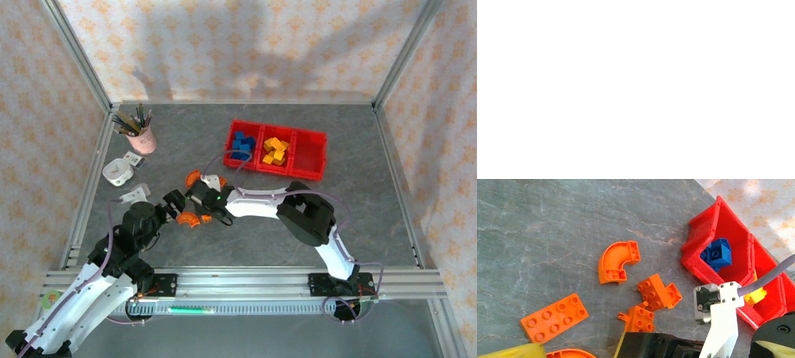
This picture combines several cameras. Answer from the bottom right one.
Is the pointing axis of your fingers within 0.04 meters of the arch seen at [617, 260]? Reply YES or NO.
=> NO
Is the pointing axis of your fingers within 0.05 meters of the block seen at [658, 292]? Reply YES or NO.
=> NO
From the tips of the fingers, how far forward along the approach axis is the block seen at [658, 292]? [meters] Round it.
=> It's 0.19 meters.
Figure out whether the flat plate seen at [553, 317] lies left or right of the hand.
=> From what I can see, left.
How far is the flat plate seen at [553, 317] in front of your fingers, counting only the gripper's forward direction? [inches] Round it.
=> I'd say 4 inches.
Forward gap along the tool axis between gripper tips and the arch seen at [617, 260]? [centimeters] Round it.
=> 20 centimeters.
